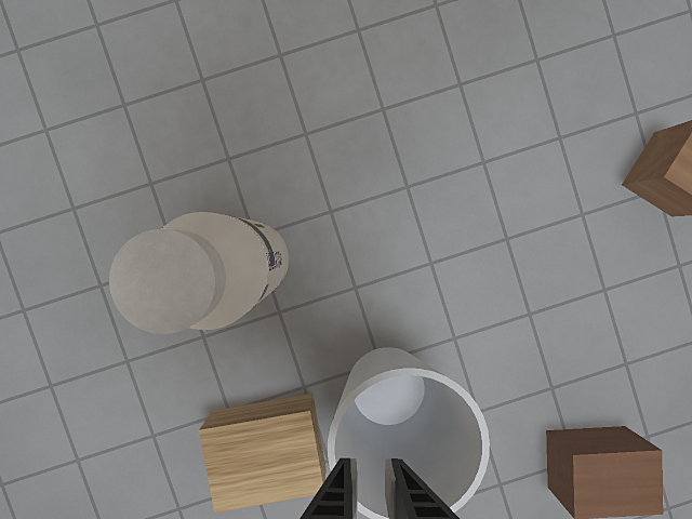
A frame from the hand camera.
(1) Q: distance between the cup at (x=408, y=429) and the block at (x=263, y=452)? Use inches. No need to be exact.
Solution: 3 inches.
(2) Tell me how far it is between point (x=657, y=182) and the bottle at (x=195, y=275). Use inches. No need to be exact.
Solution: 9 inches.
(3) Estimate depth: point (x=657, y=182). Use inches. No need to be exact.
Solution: 10 inches.
